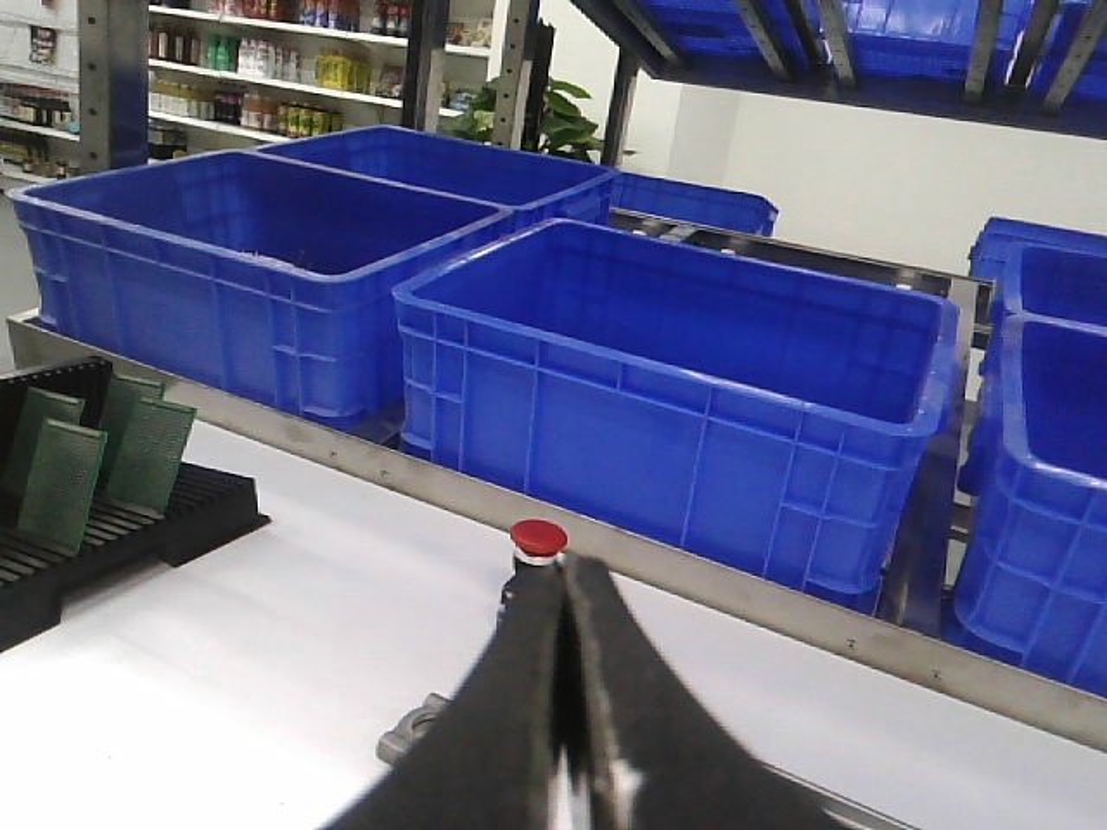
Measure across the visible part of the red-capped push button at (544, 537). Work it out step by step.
Physical size ≈ 3.7 cm
Edge pixels: (511, 537), (566, 537)
Apparent size = 566 - 511 = 55 px
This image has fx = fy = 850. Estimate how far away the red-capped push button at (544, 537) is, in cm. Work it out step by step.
Distance = focal length · physical size / apparent size = 850 · 3.7 / 55 = 57.2 cm
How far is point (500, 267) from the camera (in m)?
0.848
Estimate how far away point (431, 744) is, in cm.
7.4
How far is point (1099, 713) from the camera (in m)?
0.552
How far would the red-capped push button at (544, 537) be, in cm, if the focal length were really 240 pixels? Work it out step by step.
Distance = focal length · physical size / apparent size = 240 · 3.7 / 55 = 16.1 cm
